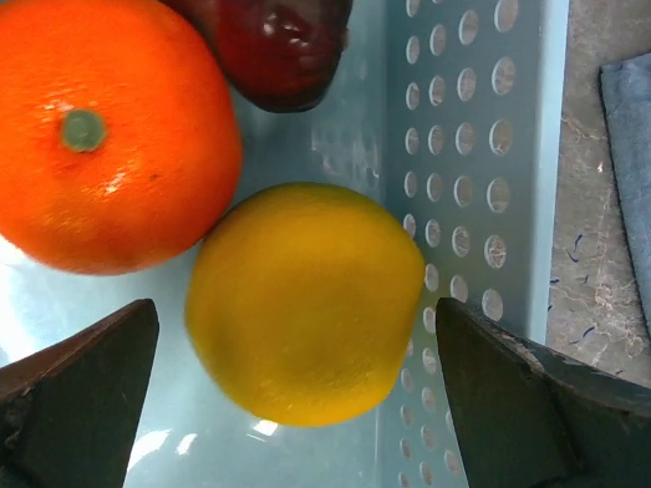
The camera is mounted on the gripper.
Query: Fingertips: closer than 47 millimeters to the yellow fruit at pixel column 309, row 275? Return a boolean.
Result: true
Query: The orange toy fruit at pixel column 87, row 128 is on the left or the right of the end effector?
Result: left
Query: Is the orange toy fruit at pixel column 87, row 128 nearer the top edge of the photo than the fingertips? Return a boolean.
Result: true
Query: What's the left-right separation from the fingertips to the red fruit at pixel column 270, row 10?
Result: 5 millimeters to the left
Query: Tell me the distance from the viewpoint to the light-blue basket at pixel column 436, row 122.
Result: about 153 millimeters
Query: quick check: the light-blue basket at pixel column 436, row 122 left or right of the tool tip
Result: right
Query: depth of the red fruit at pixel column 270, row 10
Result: about 121 millimeters
